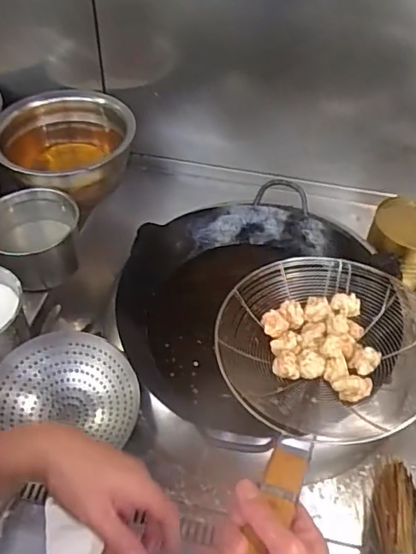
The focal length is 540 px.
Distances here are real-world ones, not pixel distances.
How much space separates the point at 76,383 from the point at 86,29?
799mm

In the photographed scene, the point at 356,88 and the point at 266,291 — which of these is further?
the point at 356,88

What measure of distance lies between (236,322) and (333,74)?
0.740 meters

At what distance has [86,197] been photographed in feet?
3.704

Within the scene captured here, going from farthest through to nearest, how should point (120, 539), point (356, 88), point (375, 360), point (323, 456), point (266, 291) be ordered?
point (356, 88) → point (323, 456) → point (266, 291) → point (375, 360) → point (120, 539)

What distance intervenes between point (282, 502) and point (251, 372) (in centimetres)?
22.3

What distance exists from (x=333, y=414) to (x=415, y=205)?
0.659 metres

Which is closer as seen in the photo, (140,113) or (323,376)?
(323,376)

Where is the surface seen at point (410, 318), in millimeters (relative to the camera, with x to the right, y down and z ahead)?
(365, 74, 977)

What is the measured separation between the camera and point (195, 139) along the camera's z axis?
4.292 ft

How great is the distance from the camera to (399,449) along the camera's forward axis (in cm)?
89.4

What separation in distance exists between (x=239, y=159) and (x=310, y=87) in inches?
9.04

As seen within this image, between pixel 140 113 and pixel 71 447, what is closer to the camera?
pixel 71 447

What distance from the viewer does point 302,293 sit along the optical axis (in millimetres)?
748

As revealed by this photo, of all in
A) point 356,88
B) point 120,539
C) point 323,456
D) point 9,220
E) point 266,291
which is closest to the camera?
point 120,539

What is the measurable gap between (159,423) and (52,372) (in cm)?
20.3

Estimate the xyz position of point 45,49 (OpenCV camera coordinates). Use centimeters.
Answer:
(-38.0, -53.3, 125.6)

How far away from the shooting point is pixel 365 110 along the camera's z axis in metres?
1.298

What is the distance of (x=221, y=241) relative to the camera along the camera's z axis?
1.036 metres

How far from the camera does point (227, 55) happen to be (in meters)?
1.288

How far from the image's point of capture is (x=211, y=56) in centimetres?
132.0

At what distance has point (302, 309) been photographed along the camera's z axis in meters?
0.721

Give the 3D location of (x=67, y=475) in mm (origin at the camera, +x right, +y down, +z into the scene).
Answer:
(-121, 171, 461)
